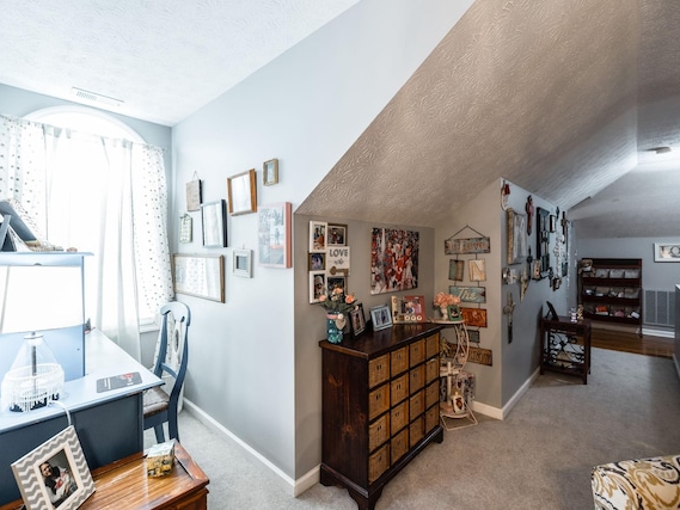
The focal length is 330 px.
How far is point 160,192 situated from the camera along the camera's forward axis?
3014mm

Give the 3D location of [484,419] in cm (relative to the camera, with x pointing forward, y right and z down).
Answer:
(279, 123, 141)

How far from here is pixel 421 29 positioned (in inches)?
53.9

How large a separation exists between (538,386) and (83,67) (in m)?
4.81

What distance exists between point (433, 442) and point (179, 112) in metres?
3.36

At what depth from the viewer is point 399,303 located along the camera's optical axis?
256 centimetres

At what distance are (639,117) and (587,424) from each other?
2.72 meters

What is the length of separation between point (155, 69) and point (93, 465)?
2.25 meters

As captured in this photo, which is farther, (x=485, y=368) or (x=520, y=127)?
(x=485, y=368)

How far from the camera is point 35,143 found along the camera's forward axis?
239cm

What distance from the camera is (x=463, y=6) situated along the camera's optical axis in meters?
1.24

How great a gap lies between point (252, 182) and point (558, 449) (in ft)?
9.47

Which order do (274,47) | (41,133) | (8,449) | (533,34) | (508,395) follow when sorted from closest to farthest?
1. (8,449)
2. (533,34)
3. (274,47)
4. (41,133)
5. (508,395)

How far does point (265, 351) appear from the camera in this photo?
6.96ft

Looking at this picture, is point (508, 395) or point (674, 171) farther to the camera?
point (674, 171)

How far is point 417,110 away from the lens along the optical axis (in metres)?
1.61

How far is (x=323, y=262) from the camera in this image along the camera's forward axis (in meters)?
2.06

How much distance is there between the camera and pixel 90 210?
270 cm

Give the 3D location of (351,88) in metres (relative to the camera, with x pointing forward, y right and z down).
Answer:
(1.63, 0.06, -0.83)

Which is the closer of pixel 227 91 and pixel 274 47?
pixel 274 47

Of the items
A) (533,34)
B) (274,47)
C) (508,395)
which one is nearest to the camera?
(533,34)

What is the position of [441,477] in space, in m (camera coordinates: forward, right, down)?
(2.07, 0.64, 1.41)

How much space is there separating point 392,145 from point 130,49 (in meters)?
1.65
